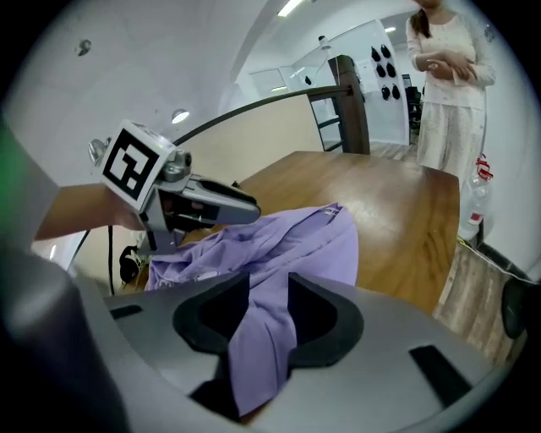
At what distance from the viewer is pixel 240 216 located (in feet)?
0.513

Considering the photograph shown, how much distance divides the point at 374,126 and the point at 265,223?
3.228 m

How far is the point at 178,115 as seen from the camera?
2380mm

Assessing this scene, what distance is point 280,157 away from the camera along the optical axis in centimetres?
56.6

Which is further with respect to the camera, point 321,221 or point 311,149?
point 311,149

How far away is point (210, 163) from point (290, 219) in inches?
16.42

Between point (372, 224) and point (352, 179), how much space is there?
133 mm

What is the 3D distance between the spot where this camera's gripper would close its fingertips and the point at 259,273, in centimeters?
5.1

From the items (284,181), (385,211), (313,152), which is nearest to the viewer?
(385,211)

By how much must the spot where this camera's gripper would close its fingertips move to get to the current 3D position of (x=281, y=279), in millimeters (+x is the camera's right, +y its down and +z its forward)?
(22, 29, 35)

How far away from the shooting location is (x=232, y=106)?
8.877 feet

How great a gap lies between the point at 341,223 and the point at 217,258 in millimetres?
178

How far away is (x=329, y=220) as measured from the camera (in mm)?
177

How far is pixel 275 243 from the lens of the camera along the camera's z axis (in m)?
0.172

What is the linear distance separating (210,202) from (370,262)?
193mm

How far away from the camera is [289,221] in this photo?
0.188 metres

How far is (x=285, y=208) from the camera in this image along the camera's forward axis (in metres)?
0.264

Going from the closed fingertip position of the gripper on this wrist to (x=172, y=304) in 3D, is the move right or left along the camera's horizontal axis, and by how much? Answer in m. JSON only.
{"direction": "left", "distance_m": 0.038}

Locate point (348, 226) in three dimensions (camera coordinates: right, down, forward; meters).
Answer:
(0.104, 0.020, 0.152)

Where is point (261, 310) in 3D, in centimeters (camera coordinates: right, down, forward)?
(-0.8, 10.4, 11.3)

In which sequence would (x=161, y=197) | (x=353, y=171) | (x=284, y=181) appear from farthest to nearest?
(x=284, y=181) → (x=353, y=171) → (x=161, y=197)

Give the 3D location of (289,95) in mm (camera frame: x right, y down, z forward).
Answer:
(93, -542, 475)

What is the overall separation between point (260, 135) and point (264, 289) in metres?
0.546

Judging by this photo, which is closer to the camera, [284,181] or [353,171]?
[353,171]

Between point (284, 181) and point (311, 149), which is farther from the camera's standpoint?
point (311, 149)

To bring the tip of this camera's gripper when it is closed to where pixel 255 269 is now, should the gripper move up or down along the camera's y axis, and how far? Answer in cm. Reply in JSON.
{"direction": "down", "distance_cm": 2.4}

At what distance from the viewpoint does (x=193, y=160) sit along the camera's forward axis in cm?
41.8
